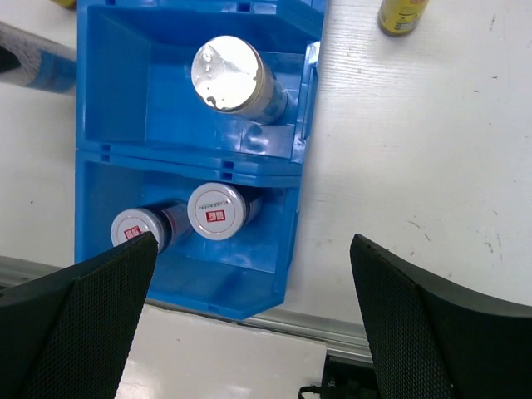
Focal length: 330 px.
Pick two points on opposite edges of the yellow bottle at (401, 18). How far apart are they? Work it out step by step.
Physical size ~ 4.5 cm
Endpoints: (377, 18), (419, 18)
Size in the image = 419 - 377 = 42 px
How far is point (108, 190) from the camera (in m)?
0.382
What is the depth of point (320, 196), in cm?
40.9
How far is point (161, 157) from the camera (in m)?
0.325
